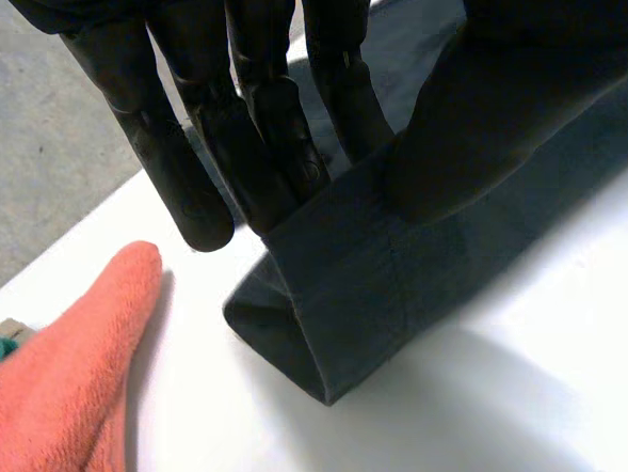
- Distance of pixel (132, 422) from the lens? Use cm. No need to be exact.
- It's about 23 cm away.
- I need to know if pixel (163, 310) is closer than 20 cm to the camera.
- No
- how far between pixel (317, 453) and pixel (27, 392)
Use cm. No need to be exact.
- Close to 17 cm.
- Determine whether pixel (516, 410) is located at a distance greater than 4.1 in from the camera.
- Yes
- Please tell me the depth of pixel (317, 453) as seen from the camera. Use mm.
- It's 166 mm away.
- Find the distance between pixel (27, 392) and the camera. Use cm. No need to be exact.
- Depth: 23 cm.
